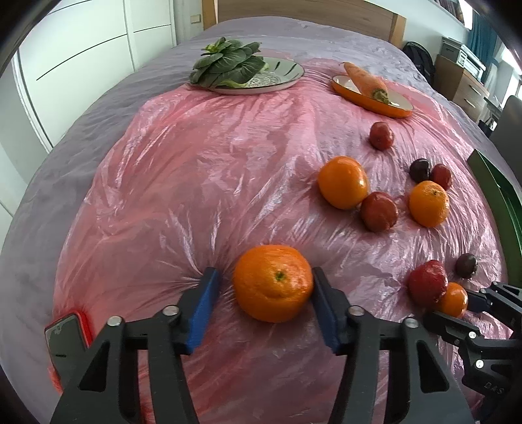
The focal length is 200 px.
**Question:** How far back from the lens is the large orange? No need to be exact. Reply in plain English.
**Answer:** The large orange is at a depth of 88 millimetres.

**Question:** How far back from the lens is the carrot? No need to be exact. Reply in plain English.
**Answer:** The carrot is at a depth of 249 millimetres.

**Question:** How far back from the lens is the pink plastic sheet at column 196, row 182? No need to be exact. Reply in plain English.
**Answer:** The pink plastic sheet is at a depth of 142 millimetres.

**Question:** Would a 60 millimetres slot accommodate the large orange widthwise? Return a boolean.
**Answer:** true

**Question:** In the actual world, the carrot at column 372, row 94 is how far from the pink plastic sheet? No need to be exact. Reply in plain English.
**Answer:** The pink plastic sheet lies at a distance from the carrot of about 317 millimetres.

